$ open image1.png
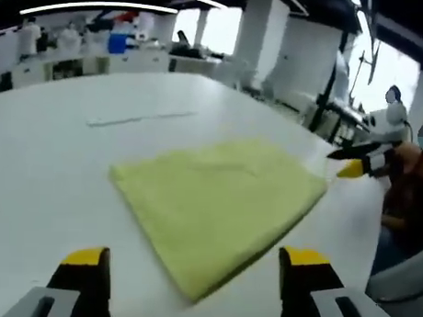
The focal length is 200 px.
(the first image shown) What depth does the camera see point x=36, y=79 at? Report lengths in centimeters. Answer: 124.4 cm
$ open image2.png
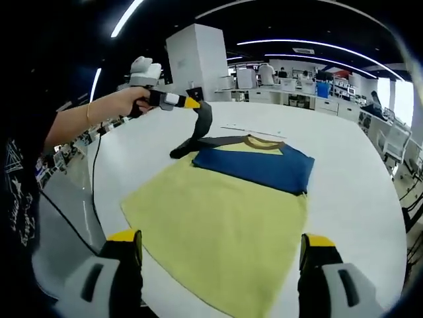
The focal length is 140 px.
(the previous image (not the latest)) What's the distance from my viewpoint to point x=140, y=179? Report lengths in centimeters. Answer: 27.0 cm
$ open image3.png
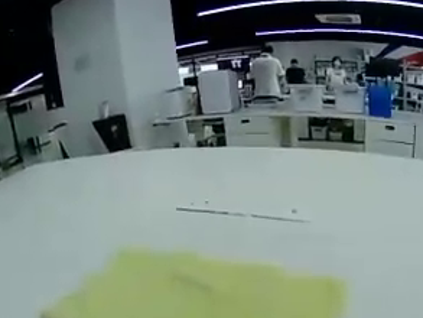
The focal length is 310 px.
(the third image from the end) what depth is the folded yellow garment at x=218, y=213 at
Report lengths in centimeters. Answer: 25.4 cm
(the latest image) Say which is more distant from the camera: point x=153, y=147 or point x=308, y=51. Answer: Point x=308, y=51
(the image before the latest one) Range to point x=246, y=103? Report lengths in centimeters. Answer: 102.6 cm
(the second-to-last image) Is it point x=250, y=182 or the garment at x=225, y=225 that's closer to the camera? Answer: The garment at x=225, y=225
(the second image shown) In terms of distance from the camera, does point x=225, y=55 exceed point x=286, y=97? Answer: No
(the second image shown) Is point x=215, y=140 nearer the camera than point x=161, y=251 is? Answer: No
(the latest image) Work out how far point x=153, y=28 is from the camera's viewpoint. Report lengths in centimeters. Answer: 269.8 cm
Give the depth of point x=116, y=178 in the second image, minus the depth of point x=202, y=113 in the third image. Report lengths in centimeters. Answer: -212.6 cm
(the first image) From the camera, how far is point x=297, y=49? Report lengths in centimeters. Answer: 387.0 cm
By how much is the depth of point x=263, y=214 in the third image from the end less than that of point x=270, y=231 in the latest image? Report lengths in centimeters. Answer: 24.6 cm
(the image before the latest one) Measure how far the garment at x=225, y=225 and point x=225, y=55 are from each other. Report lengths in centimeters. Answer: 306.7 cm
